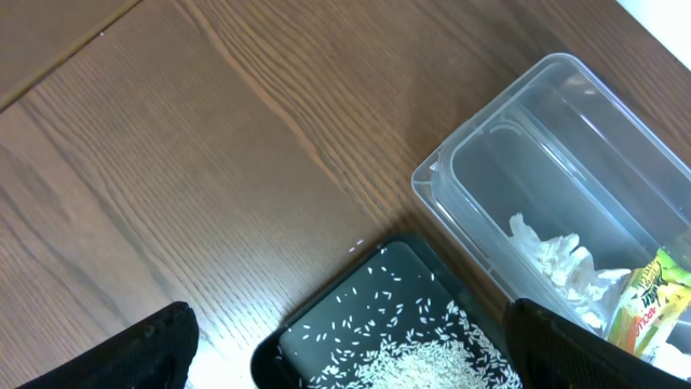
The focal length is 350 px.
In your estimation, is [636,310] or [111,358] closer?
[111,358]

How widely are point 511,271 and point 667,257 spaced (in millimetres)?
133

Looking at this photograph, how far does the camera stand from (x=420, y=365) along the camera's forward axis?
0.329 metres

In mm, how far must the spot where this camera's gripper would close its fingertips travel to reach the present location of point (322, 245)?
254

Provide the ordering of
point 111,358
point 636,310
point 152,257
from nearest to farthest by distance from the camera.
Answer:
point 111,358 < point 636,310 < point 152,257

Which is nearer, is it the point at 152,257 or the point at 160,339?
the point at 160,339

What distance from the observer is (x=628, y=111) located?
0.359 metres

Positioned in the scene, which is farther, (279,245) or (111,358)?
(279,245)

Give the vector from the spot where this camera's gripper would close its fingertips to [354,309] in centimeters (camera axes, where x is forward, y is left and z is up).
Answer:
(24.0, -0.7, -7.5)

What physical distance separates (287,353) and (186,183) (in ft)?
0.646

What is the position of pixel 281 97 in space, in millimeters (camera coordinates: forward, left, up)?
(367, 70, 102)

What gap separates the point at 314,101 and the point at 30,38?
12.48 inches

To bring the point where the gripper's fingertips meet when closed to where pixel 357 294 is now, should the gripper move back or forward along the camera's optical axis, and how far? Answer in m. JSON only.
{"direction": "forward", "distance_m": 0.242}

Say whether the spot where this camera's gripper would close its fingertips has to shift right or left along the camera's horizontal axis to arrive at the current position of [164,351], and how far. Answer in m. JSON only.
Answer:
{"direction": "left", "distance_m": 0.041}

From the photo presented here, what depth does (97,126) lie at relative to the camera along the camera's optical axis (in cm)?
36.5

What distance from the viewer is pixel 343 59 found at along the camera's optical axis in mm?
371

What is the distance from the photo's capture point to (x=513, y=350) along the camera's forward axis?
0.304 ft

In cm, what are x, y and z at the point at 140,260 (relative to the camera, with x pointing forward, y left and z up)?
(34.8, 20.7, -6.5)

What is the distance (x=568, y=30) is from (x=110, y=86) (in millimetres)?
494

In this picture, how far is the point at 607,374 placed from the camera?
60mm

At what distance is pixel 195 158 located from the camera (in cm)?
36.0

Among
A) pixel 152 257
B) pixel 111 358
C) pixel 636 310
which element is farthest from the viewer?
pixel 152 257

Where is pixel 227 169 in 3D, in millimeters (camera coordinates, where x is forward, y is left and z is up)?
(358, 123, 27)

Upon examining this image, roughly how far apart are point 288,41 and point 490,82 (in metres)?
0.218

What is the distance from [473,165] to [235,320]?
0.281 m

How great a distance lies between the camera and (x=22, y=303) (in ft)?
1.127

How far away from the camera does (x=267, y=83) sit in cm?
36.9
